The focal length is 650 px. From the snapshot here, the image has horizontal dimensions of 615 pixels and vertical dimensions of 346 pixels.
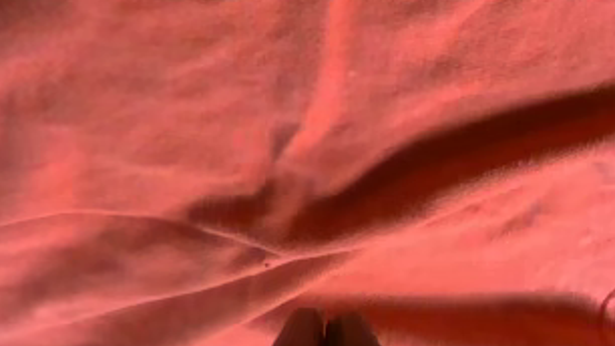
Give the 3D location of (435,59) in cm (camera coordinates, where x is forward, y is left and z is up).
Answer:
(16.1, -3.2, 2.9)

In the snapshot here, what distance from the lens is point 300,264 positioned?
233 mm

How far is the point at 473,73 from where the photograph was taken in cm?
16.4

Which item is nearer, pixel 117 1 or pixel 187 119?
pixel 117 1

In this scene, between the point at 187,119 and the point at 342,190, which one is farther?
the point at 342,190

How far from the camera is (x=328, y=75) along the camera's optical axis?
0.17 m

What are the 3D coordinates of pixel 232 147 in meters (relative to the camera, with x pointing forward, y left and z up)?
(0.188, 0.021, 0.008)

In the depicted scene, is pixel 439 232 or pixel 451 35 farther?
pixel 439 232

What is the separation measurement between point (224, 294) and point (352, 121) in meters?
0.10

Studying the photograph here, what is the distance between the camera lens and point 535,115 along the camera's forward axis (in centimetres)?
17.5

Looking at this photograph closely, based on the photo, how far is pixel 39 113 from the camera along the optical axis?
0.18m

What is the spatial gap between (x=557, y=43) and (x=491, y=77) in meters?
0.02

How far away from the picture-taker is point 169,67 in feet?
0.54

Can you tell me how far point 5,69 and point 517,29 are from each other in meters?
0.13

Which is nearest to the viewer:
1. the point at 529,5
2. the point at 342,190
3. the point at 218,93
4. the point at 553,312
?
the point at 529,5

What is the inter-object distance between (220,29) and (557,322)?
17.5 centimetres

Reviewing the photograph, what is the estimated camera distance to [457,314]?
254 millimetres

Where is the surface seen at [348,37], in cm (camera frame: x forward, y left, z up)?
(15.6, -1.0, 3.3)

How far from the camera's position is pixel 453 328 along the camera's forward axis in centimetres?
25.2

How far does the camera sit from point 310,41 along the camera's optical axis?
0.16 meters

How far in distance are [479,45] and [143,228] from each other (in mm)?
122

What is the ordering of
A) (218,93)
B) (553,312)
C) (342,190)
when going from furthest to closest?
(553,312)
(342,190)
(218,93)

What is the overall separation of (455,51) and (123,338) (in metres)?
0.18
